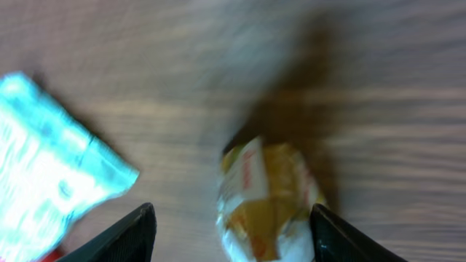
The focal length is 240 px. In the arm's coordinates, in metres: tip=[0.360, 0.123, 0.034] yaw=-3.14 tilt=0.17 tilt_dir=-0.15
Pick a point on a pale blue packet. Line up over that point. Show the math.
Pale blue packet: at (63, 172)
Where the gripper would land: (230, 216)
Error right in the image ≈ -0.105 m
Error up in the image ≈ -0.009 m (measured in the arm's xy plane; from this camera angle, the point appears above the landing spot)
Image right, in the arm's axes = (cos(yaw), sin(yaw)) = (cos(-3.14), sin(-3.14)) = (-1.000, -0.002)
Image up, in the arm's axes = (-sin(yaw), cos(yaw)) = (0.002, -1.000)
Move = error right × image right + error up × image up = -0.105 × (-1.000, -0.002) + (-0.009) × (0.002, -1.000) = (0.105, 0.009) m
New position = tip + move = (0.360, 0.123) + (0.105, 0.009) = (0.465, 0.132) m
Length of the move = √(0.105² + 0.009²) = 0.105 m
Lined up already (within 0.02 m)? 0.105 ≥ 0.02, so no
